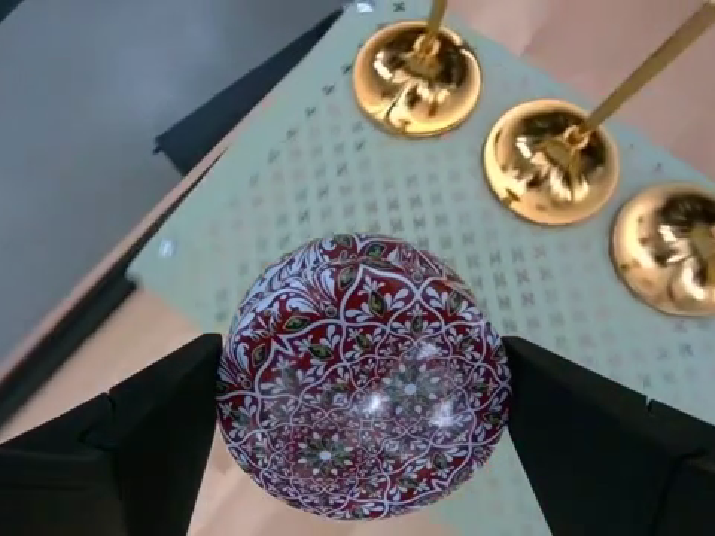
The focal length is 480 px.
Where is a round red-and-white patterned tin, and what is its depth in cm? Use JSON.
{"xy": [364, 389], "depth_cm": 9.8}
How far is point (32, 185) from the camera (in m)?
1.304
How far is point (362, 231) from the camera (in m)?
0.242
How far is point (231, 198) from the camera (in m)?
0.247
